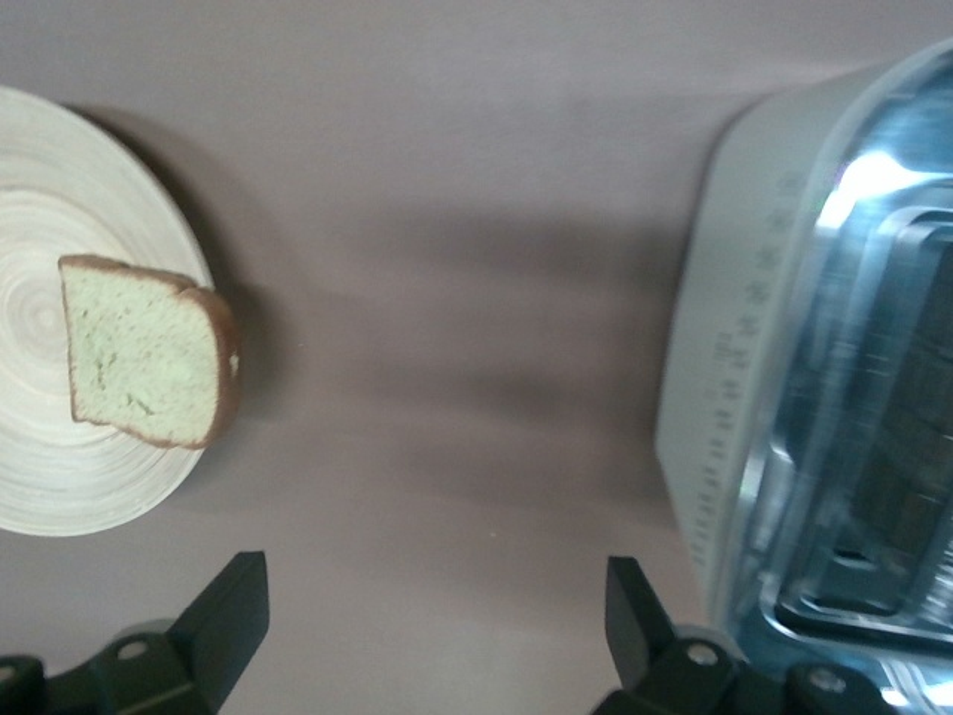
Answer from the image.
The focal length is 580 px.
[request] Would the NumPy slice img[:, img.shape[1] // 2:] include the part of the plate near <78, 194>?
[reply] no
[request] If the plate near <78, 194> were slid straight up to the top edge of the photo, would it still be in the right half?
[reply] no
